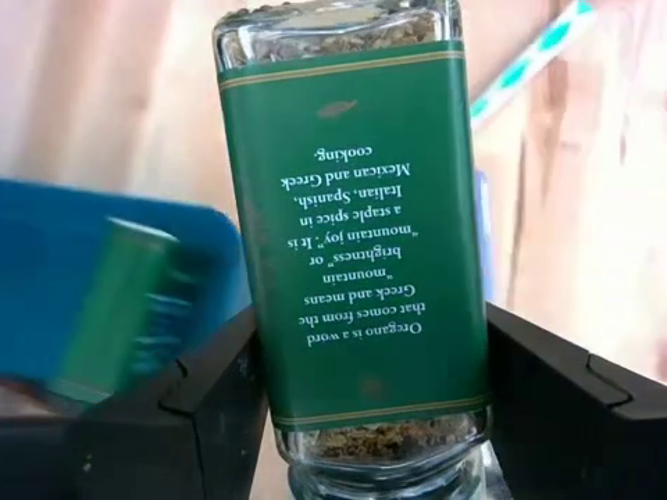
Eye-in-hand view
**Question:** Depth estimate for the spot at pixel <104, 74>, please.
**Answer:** 278 millimeters or so.

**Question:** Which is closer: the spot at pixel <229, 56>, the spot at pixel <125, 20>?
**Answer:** Looks like the spot at pixel <229, 56>.

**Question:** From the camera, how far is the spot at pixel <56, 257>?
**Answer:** Roughly 256 millimeters.

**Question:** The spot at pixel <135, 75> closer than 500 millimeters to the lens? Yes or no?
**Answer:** yes

